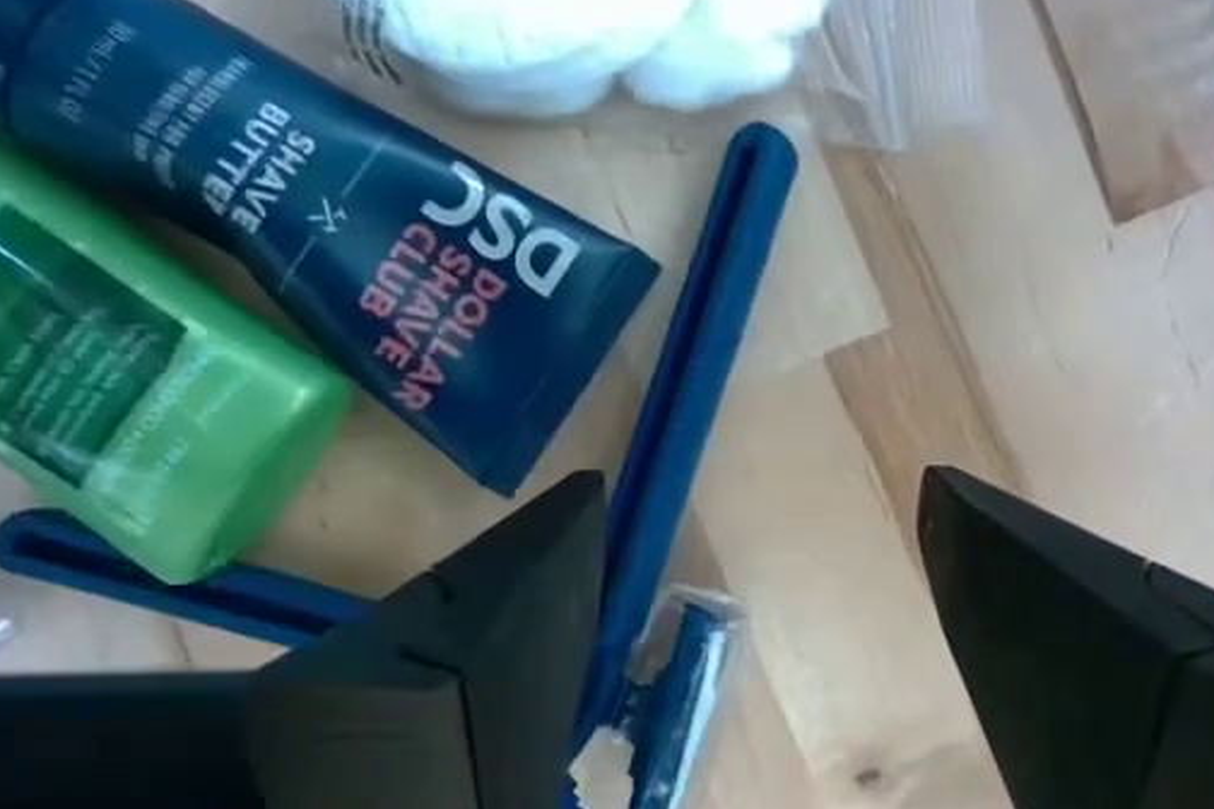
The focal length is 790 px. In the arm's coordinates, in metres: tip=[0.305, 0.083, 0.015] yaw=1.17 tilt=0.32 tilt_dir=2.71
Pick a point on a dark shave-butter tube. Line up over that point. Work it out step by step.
Dark shave-butter tube: at (299, 237)
Spot straight below the gripper: (766, 483)
Offset right in the picture ≈ -0.066 m
Offset up in the picture ≈ 0.038 m
Picture right, in the arm's axes = (cos(yaw), sin(yaw)) = (cos(1.17), sin(1.17)) = (0.390, 0.921)
Picture up, in the arm's axes = (-sin(yaw), cos(yaw)) = (-0.921, 0.390)
Move = offset right × picture right + offset up × picture up = -0.066 × (0.390, 0.921) + 0.038 × (-0.921, 0.390) = (-0.061, -0.046) m
Target = tip + move = (0.305, 0.083) + (-0.061, -0.046) = (0.244, 0.037) m
Distance to move = √((-0.061)² + (-0.046)²) = 0.076 m
Lined up before moving (within 0.02 m)? 0.076 ≥ 0.02, so no
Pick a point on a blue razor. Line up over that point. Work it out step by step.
Blue razor: at (697, 408)
Spot straight below the gripper: (766, 483)
Offset right in the picture ≈ -0.012 m
Offset up in the picture ≈ 0.013 m
Picture right, in the arm's axes = (cos(yaw), sin(yaw)) = (cos(1.17), sin(1.17)) = (0.390, 0.921)
Picture up, in the arm's axes = (-sin(yaw), cos(yaw)) = (-0.921, 0.390)
Move = offset right × picture right + offset up × picture up = -0.012 × (0.390, 0.921) + 0.013 × (-0.921, 0.390) = (-0.017, -0.006) m
Target = tip + move = (0.305, 0.083) + (-0.017, -0.006) = (0.288, 0.077) m
Distance to move = √((-0.017)² + (-0.006)²) = 0.018 m
Lined up before moving (within 0.02 m)? 0.018 < 0.02, so yes
